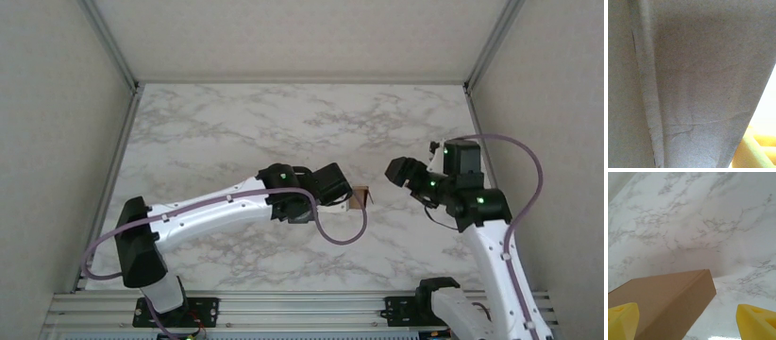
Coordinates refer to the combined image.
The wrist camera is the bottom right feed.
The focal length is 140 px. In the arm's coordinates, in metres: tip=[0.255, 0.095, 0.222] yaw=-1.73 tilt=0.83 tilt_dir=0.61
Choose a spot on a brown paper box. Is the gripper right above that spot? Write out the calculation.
Brown paper box: at (662, 301)
Spot straight below the gripper: (756, 287)
Offset right in the image ≈ -0.075 m
Offset up in the image ≈ -0.010 m
Image right, in the arm's axes = (cos(yaw), sin(yaw)) = (cos(-1.73), sin(-1.73)) = (-0.159, -0.987)
Image up, in the arm's axes = (-sin(yaw), cos(yaw)) = (0.987, -0.159)
Move = offset right · image right + offset up · image up = -0.075 · (-0.159, -0.987) + (-0.010) · (0.987, -0.159) = (0.002, 0.076) m
Target = tip + move = (0.255, 0.095) + (0.002, 0.076) = (0.257, 0.171) m
Length of the move = √(0.002² + 0.076²) = 0.076 m
Lined up (within 0.02 m)? 0.076 ≥ 0.02, so no
